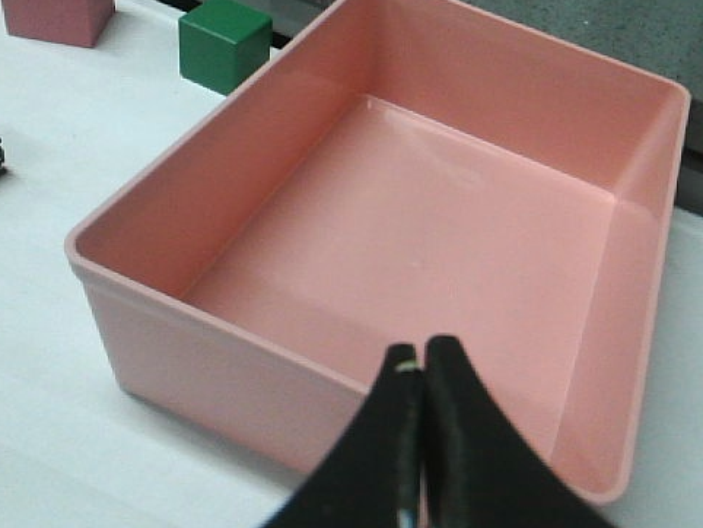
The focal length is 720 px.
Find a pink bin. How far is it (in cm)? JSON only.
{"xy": [435, 168], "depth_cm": 52.7}
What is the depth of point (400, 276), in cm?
44.5
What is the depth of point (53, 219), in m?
0.423
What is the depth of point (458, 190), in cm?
51.6
